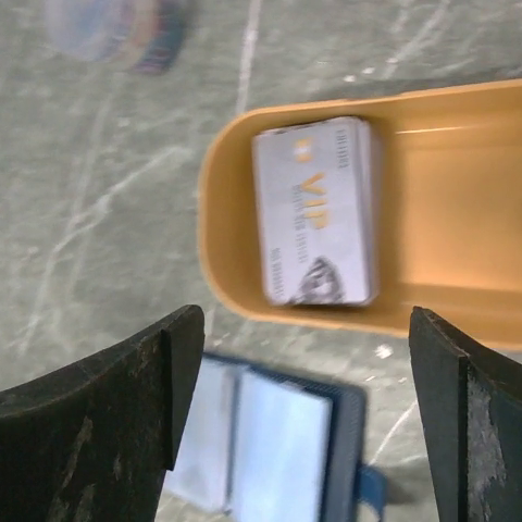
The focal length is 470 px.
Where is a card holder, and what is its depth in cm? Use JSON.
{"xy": [269, 467], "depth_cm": 27.0}
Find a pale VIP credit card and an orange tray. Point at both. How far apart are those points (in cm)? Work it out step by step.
Pale VIP credit card: pixel (313, 158), depth ≈ 23.0 cm
Orange tray: pixel (506, 198), depth ≈ 21.6 cm
Gap across the image ≈ 9.1 cm
Depth gap = 23.0 - 21.6 = 1.4 cm
Straight-line distance = √(gap across the image² + depth gap²) = √(9.1² + 1.4²) = 9.2 cm
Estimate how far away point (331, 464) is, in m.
0.255
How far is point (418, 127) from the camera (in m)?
0.230
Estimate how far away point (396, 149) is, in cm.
23.8
